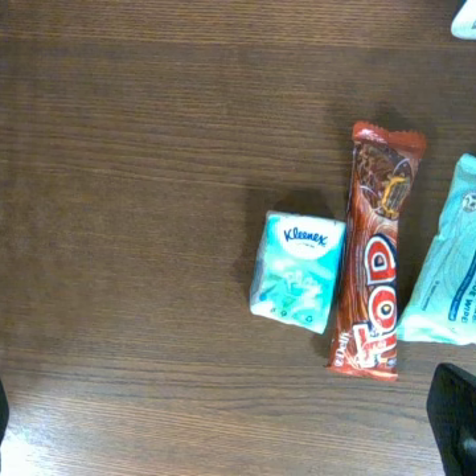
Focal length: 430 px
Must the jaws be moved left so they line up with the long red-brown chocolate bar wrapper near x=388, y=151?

No.

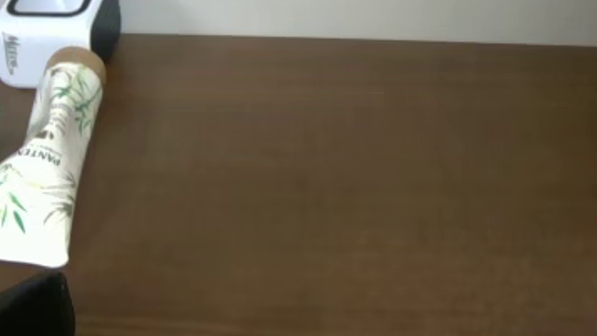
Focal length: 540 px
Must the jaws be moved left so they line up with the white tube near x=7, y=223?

Yes.

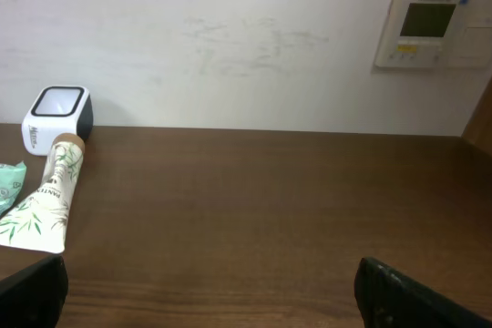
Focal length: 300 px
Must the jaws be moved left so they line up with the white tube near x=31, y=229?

Yes.

